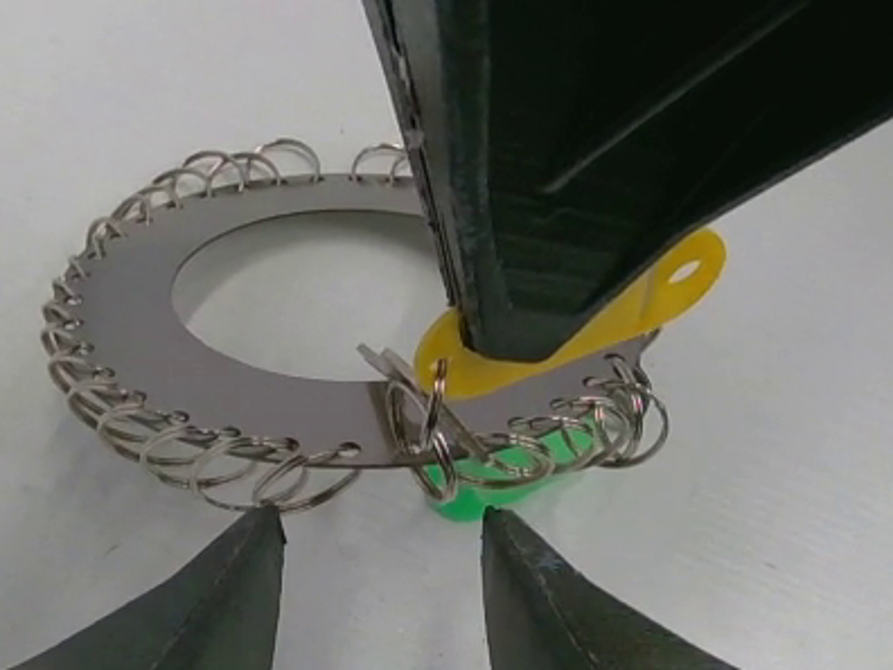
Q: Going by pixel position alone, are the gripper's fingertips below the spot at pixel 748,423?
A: Yes.
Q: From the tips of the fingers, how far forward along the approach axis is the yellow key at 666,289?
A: About 1.9 centimeters.
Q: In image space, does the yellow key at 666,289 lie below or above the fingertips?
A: Above.
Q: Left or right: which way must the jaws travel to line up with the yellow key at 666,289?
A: Right.
